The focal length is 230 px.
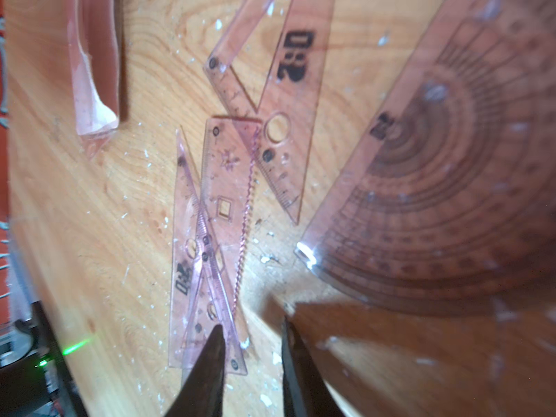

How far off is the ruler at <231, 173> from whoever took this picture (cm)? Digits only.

10.5

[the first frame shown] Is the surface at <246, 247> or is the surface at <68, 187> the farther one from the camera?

surface at <68, 187>

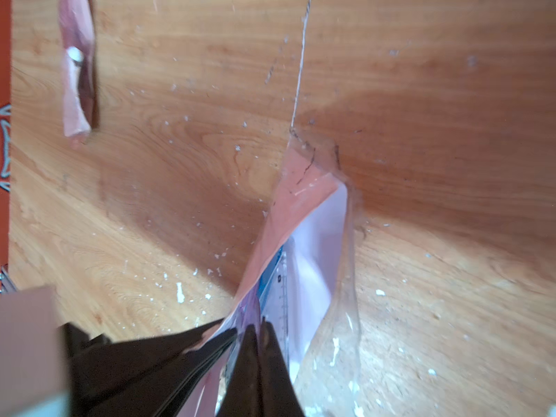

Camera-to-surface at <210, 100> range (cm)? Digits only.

19.6

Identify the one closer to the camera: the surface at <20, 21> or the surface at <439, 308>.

surface at <439, 308>

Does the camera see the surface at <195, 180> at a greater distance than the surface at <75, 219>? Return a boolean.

false

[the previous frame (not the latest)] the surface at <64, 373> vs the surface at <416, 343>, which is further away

surface at <64, 373>

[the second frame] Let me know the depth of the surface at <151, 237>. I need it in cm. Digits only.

24.3

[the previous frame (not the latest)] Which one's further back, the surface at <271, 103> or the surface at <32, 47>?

surface at <32, 47>

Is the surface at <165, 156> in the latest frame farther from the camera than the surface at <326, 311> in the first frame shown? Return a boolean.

true

